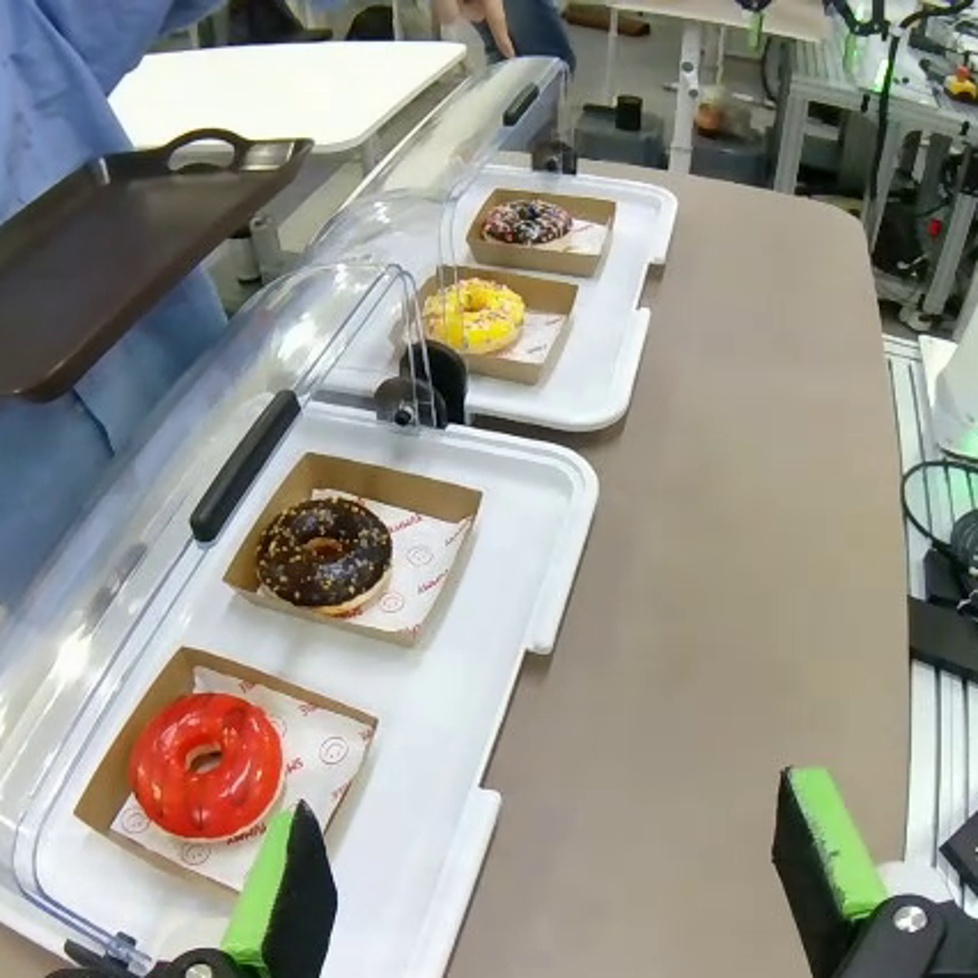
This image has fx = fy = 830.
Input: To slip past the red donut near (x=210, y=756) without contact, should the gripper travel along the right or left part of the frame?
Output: right
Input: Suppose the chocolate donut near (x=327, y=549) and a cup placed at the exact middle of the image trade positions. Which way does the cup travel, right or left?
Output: left
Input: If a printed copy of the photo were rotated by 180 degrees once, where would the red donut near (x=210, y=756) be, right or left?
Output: right
